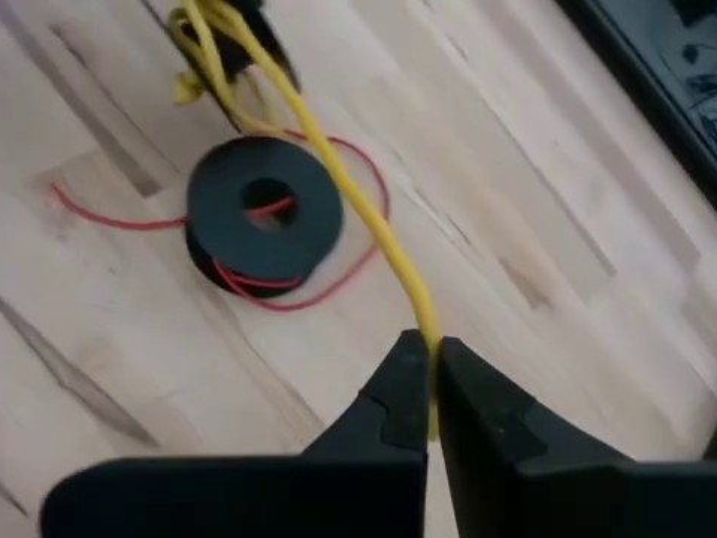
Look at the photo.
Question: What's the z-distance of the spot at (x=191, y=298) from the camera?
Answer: 22.3 centimeters

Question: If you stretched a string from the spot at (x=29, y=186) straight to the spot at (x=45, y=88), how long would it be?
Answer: 4.9 centimeters

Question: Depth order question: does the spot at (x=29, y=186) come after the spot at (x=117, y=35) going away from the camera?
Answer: No

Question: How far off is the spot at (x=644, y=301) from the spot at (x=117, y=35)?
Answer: 35.4 centimeters

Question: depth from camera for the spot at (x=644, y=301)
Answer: 32.1 centimeters

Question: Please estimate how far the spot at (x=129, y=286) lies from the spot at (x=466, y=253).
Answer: 17.7 centimeters

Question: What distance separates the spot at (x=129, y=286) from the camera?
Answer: 21.5 centimeters

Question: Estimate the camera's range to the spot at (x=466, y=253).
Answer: 28.1 centimeters

